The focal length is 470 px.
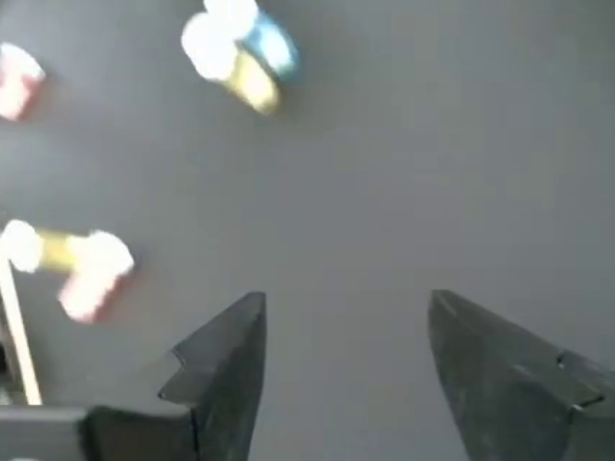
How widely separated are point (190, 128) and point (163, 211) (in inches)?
2.63

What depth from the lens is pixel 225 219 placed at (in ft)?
1.061

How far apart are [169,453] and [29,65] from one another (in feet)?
1.783

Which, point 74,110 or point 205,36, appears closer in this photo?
point 205,36

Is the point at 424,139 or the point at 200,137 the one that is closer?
the point at 424,139

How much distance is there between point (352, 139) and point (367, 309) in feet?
0.342

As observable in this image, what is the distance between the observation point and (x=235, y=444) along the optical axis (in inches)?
3.05

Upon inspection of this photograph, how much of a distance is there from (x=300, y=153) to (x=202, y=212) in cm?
8.6

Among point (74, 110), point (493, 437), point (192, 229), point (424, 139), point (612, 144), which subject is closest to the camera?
point (493, 437)

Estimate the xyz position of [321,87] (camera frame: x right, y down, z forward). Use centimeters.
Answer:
(0.9, -9.5, 30.7)

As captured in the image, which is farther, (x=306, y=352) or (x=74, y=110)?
(x=74, y=110)

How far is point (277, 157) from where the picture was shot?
31.3 cm

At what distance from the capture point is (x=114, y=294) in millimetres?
362

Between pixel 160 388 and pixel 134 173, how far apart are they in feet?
1.142

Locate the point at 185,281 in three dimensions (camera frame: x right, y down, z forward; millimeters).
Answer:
(-87, 36, 330)

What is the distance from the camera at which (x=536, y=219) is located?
0.229 metres

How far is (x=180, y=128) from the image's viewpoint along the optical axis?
0.364 m

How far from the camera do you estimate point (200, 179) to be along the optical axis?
34.3 cm

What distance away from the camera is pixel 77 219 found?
405mm

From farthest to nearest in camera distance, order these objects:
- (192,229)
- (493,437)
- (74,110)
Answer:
(74,110)
(192,229)
(493,437)

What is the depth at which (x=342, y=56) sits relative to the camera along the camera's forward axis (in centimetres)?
30.4

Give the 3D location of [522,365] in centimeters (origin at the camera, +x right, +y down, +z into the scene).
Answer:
(3.2, 2.0, 6.9)

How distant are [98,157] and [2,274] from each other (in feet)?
0.525
